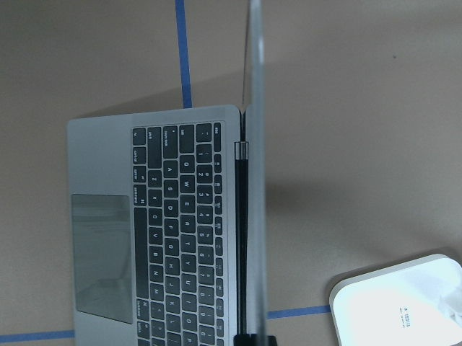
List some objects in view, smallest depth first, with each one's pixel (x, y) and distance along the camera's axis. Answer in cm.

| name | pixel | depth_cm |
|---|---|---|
| silver laptop | [167, 207] | 32.4 |
| white plastic container | [417, 302] | 41.6 |

